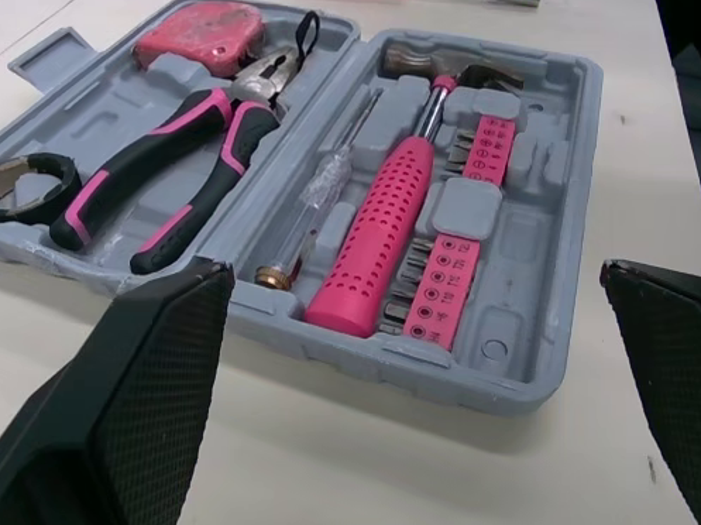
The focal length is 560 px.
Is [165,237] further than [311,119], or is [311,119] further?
[311,119]

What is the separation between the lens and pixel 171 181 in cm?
23.3

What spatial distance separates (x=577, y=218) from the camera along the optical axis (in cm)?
20.1

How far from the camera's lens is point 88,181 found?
21.7cm

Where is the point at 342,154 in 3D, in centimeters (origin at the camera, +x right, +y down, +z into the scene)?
(-0.3, -4.5, 23.1)

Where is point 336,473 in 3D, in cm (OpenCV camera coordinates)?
(-0.4, 6.1, 16.3)

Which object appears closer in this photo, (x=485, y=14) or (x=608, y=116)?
(x=608, y=116)

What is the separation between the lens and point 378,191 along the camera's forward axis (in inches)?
8.29

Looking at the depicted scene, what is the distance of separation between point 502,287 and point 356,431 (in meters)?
0.07

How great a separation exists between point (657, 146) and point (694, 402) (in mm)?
221

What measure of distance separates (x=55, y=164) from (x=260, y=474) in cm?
16.0

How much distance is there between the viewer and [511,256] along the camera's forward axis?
7.90 inches

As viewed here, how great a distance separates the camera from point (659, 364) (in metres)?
0.08

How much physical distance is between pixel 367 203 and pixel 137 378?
15.1 centimetres

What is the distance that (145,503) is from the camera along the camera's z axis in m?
0.07

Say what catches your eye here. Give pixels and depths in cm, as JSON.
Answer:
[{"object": "hammer", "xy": [392, 226], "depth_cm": 20.1}]

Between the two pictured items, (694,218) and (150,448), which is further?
(694,218)

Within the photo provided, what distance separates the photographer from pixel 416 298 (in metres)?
0.18
